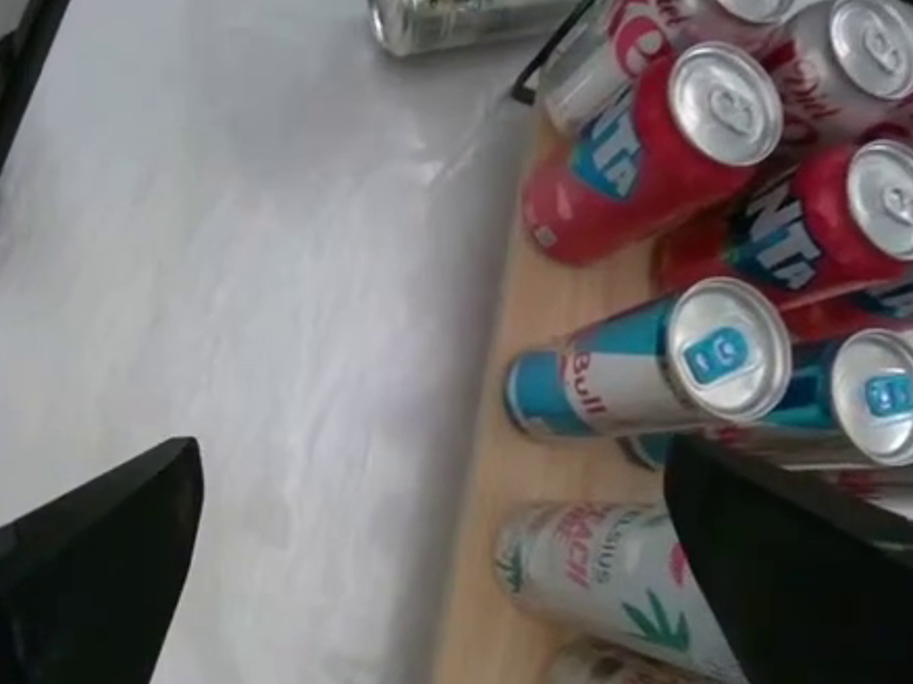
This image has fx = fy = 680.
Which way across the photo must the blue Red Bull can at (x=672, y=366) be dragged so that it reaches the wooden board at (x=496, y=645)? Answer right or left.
Left.

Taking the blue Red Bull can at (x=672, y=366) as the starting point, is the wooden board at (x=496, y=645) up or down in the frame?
Down.

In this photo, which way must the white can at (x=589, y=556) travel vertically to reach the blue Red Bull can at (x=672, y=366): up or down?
Up.

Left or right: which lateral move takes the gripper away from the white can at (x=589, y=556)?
Left.

